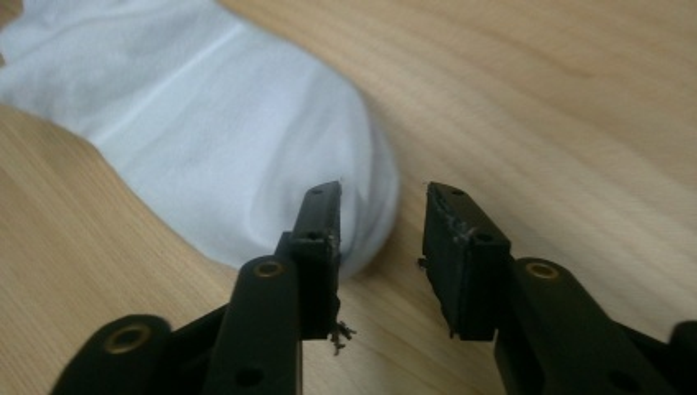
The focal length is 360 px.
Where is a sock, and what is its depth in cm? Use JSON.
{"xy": [214, 139], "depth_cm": 13.8}
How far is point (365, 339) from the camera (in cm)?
12.4
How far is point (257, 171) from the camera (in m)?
0.12
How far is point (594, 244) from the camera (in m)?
0.12
